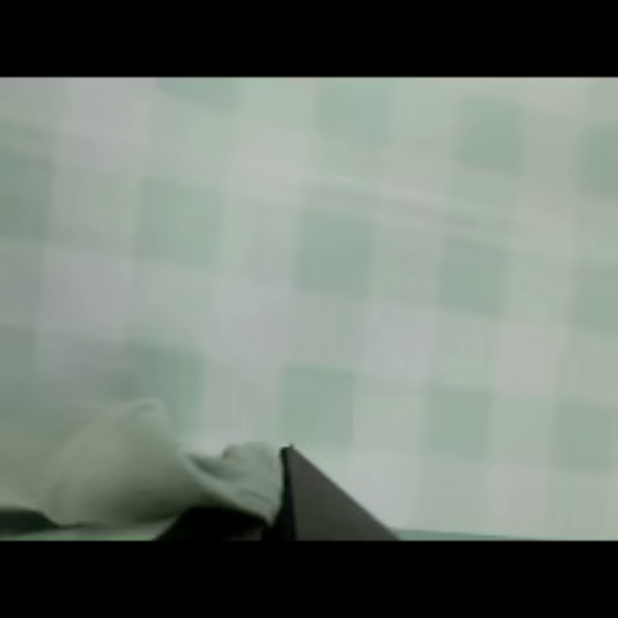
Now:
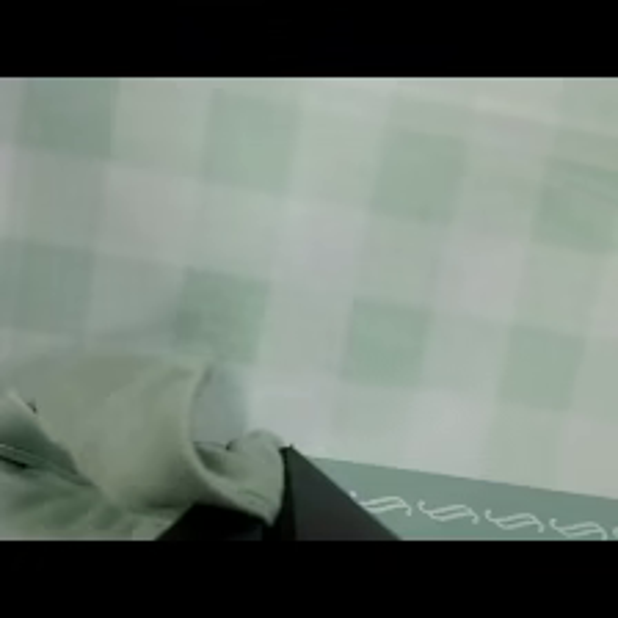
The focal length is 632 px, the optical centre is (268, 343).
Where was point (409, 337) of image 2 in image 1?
[338, 396]
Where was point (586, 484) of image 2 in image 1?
[500, 523]
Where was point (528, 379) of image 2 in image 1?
[444, 429]
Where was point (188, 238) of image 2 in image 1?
[132, 310]
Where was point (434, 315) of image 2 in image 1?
[359, 375]
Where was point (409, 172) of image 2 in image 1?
[331, 247]
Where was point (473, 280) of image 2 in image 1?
[391, 341]
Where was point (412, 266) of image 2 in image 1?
[338, 330]
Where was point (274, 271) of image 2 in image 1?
[213, 339]
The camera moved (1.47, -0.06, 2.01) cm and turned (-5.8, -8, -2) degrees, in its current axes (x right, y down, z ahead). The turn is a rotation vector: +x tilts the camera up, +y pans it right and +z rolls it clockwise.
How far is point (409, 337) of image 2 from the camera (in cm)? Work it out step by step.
Same point in image 1: (338, 396)
Lens distortion: small
Corrected for the turn = (338, 396) rotated by (5.8, 8, 2) degrees = (428, 336)
Disparity in x = 428 - 409 = 19 px
Pixels from centre = 428 - 268 = 160 px
Depth = (focal length * move right - pixels from centre * move ahead) / disparity = (632 * 1.47 - 160 * 2.01) / 19 = (929.04 - 321.6) / 19 = 607.44 / 19 = 32.0 cm
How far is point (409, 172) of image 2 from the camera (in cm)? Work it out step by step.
Same point in image 1: (331, 247)
Lens distortion: small
Corrected for the turn = (331, 247) rotated by (5.8, 8, 2) degrees = (429, 181)
Disparity in x = 429 - 409 = 20 px
Pixels from centre = 429 - 268 = 161 px
Depth = (focal length * move right - pixels from centre * move ahead) / disparity = (632 * 1.47 - 161 * 2.01) / 20 = (929.04 - 323.61) / 20 = 605.43 / 20 = 30.3 cm
